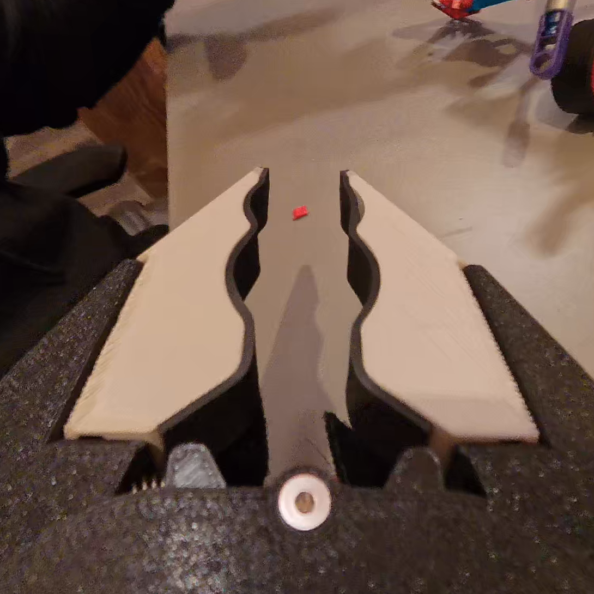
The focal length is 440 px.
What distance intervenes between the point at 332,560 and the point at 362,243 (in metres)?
0.064

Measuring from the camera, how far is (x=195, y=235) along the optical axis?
10.2cm

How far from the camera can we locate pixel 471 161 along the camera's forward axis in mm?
218

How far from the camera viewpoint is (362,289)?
0.357 ft

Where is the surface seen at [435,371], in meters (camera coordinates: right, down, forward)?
(0.023, 0.011, 0.074)

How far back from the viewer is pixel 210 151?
0.308 meters

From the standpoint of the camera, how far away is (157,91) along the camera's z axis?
767 mm

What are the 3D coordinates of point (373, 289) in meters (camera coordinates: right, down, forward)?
(0.017, -0.002, 0.097)

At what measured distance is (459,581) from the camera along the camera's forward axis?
5.1 centimetres

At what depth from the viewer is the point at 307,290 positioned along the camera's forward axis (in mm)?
222

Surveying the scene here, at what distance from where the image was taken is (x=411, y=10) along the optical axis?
29.9 cm

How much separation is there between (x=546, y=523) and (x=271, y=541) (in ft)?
0.109

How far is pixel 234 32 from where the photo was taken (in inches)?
15.14

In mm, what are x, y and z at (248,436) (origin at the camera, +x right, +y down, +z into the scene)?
(-20, 56, 198)
